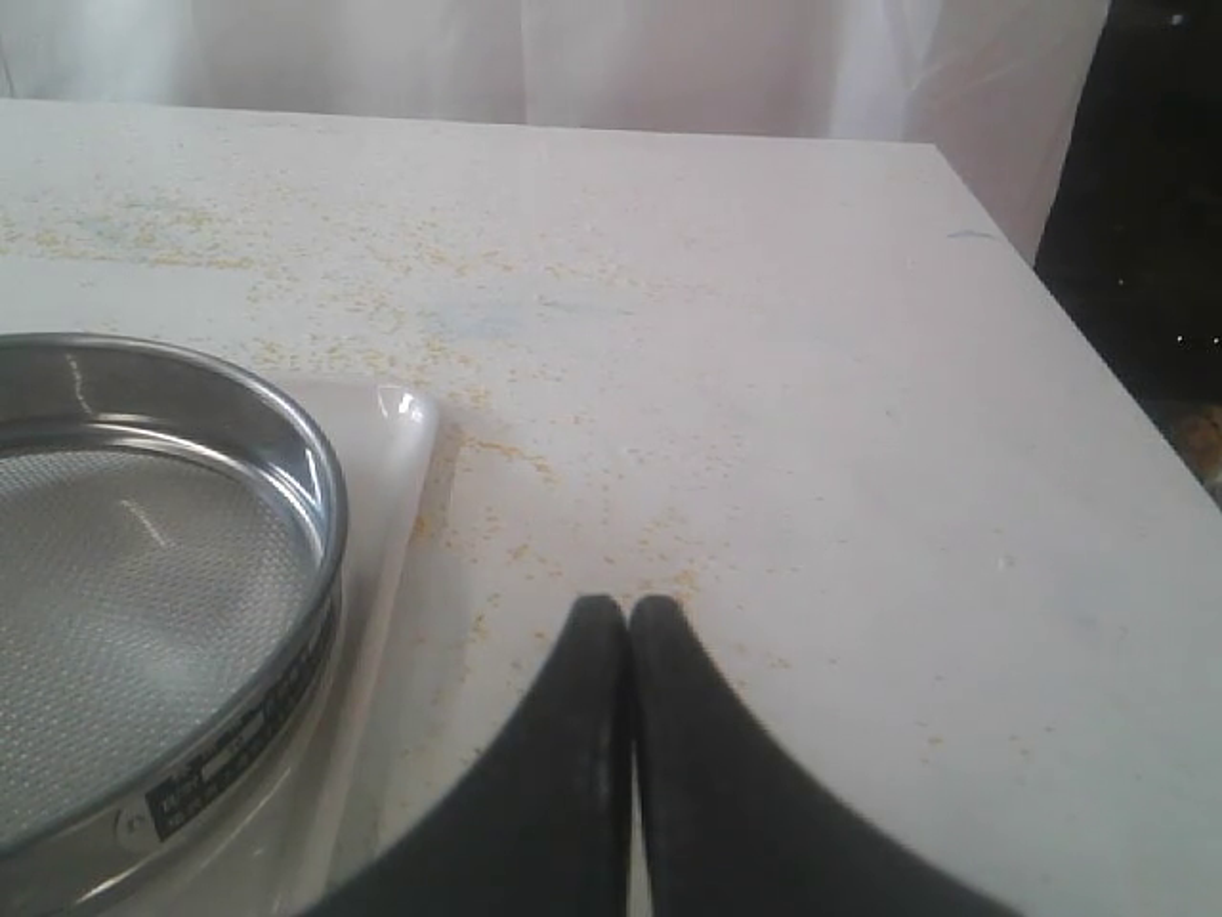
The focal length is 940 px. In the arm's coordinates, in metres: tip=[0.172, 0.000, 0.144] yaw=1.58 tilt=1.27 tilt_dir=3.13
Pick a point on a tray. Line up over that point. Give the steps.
Tray: pixel (386, 501)
Where the gripper would land: below the picture
Error right in the picture: about -0.072 m
Error up in the picture: about 0.191 m
Picture right, in the arm's axes = (cos(yaw), sin(yaw)) = (cos(1.58), sin(1.58)) = (-0.009, 1.000)
Picture up, in the arm's axes = (-sin(yaw), cos(yaw)) = (-1.000, -0.009)
Move = error right * picture right + error up * picture up = -0.072 * (-0.009, 1.000) + 0.191 * (-1.000, -0.009) = (-0.190, -0.074) m
New position = tip + move = (0.172, 0.000) + (-0.190, -0.074) = (-0.018, -0.074) m
Distance to move = sqrt((-0.190)^2 + (-0.074)^2) = 0.204 m
Lined up before moving (within 0.02 m)? 0.204 >= 0.02, so no
